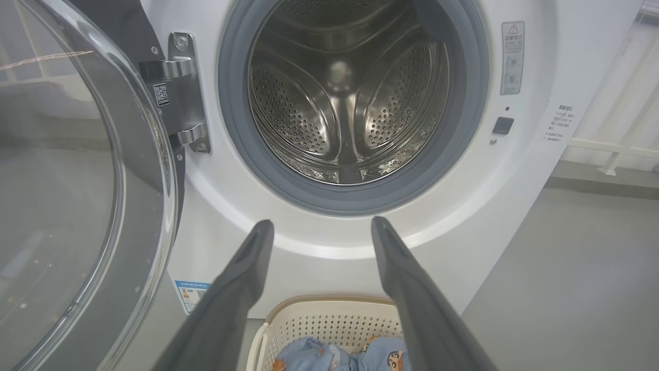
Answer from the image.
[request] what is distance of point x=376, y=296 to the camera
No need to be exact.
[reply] Depth: 0.49 m.
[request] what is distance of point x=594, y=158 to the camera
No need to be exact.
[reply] Depth: 1.36 m.
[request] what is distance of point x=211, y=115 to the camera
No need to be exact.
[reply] Depth: 0.32 m.
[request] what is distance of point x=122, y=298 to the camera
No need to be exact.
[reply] Depth: 0.20 m.
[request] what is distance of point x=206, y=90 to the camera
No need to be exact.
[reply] Depth: 0.30 m.
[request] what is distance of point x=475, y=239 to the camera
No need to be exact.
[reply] Depth: 0.42 m.
